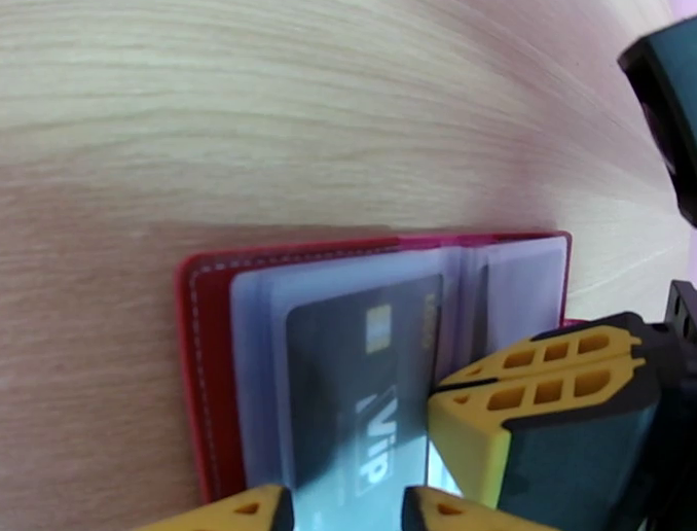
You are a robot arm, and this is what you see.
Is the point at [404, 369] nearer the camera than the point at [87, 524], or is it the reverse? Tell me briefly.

The point at [87, 524] is nearer.

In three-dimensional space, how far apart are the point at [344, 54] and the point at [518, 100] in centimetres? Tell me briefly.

approx 8 centimetres

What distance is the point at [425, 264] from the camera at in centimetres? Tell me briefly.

11 centimetres from the camera.

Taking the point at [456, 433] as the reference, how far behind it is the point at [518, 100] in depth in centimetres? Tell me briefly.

The point at [518, 100] is farther by 4 centimetres.

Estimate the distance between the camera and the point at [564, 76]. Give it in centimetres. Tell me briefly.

Somewhere near 17 centimetres.

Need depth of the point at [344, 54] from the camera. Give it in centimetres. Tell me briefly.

Its depth is about 10 centimetres.

